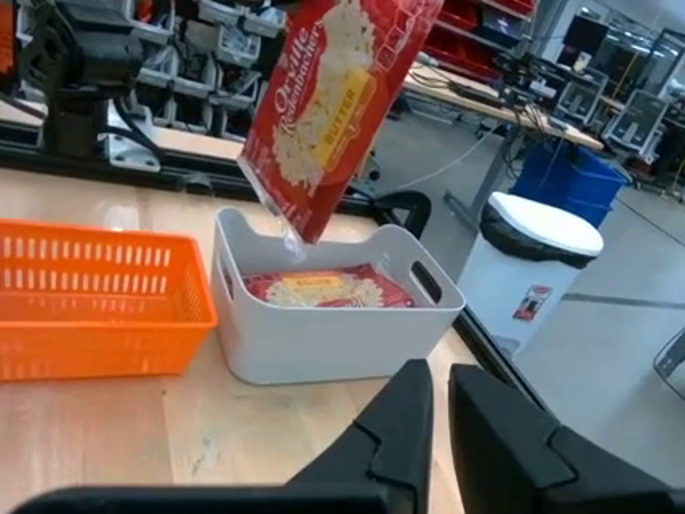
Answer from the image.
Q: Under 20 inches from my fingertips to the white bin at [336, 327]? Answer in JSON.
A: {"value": true}
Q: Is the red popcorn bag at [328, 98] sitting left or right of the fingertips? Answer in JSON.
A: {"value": "left"}
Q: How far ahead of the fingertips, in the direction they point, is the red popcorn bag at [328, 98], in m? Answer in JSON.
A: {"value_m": 0.231}
